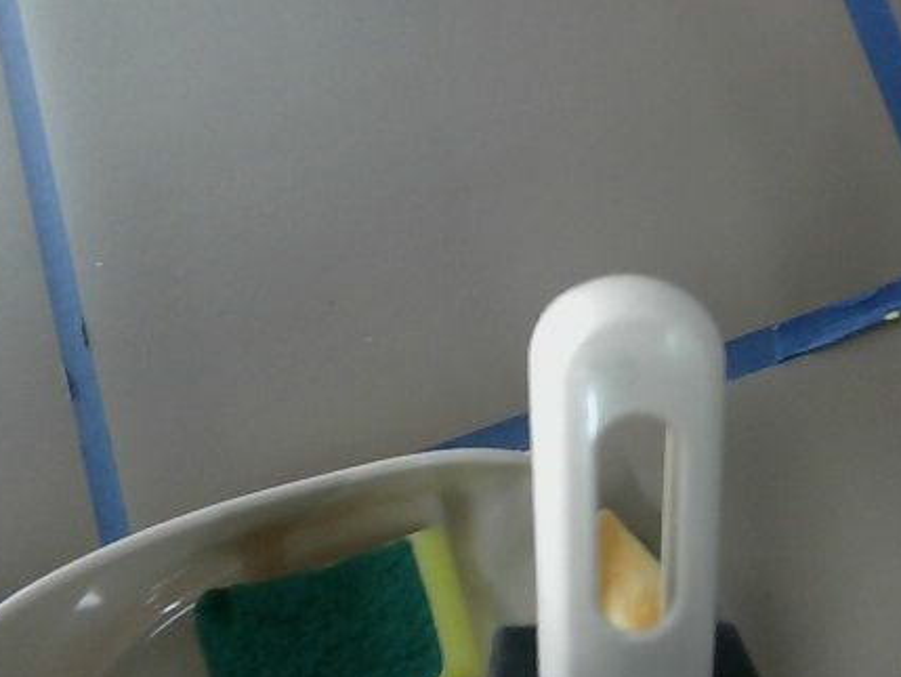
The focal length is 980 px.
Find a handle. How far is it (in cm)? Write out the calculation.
Position in the image: (626, 345)
Edge pixels: (536, 557), (715, 557)
Size in the image = 715 − 536 = 179 px
Actual size ≈ 2.4 cm
Depth = focal length × actual size ÷ size in the image = 980 × 2.4 ÷ 179 = 13.1 cm
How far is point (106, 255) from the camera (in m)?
0.30
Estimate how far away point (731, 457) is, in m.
0.25
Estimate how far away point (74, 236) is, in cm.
30.2
